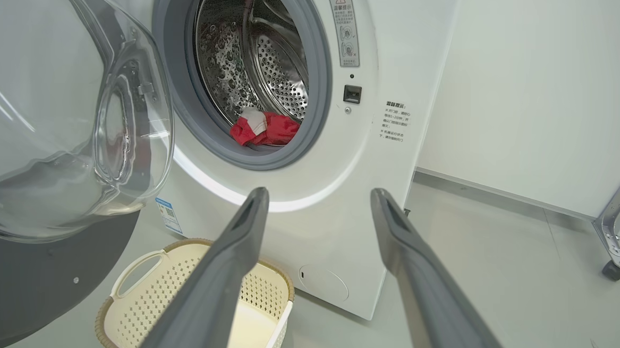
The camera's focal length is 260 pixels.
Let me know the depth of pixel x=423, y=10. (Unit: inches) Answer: roughly 9.4 in
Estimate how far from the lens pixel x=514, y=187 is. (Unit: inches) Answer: roughly 32.1 in
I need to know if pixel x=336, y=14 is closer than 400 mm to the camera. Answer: yes
